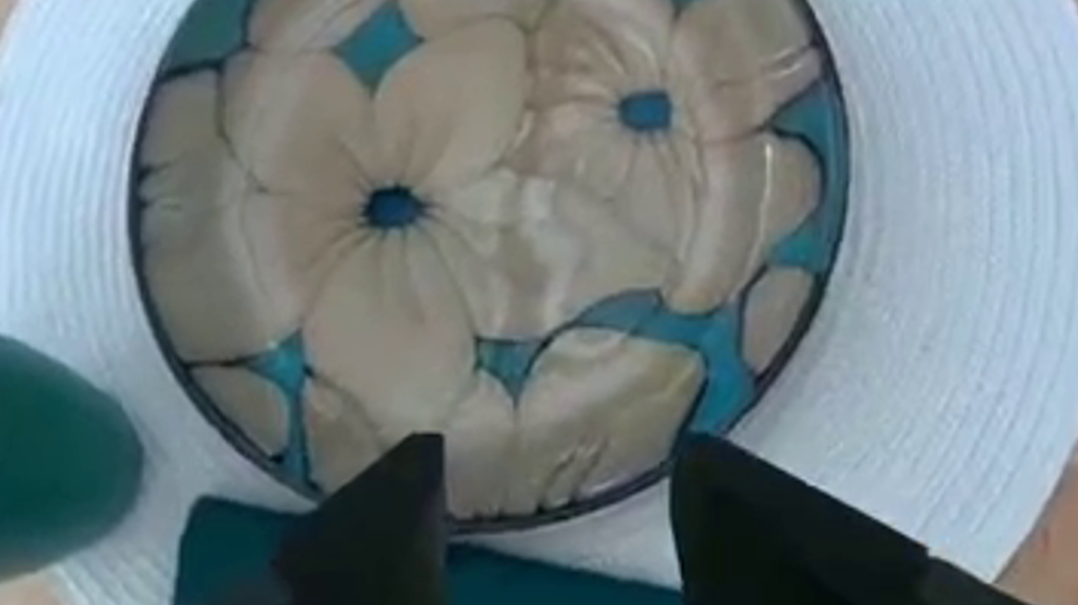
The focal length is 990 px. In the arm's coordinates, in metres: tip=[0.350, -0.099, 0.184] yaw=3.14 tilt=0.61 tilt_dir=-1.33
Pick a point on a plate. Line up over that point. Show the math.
Plate: pixel (487, 163)
Going straight down, the gripper lands at: (614, 525)
Error right in the picture: about -0.035 m
Error up in the picture: about 0.109 m
Picture right, in the arm's axes = (cos(yaw), sin(yaw)) = (cos(3.14), sin(3.14)) = (-1.000, 0.002)
Picture up, in the arm's axes = (-sin(yaw), cos(yaw)) = (-0.002, -1.000)
Move = error right * picture right + error up * picture up = -0.035 * (-1.000, 0.002) + 0.109 * (-0.002, -1.000) = (0.035, -0.109) m
Goal = tip + move = (0.350, -0.099) + (0.035, -0.109) = (0.385, -0.208) m
Length of the move = sqrt(0.035^2 + (-0.109)^2) = 0.114 m
Lined up to begin with (within 0.02 m)? 0.114 >= 0.02, so no
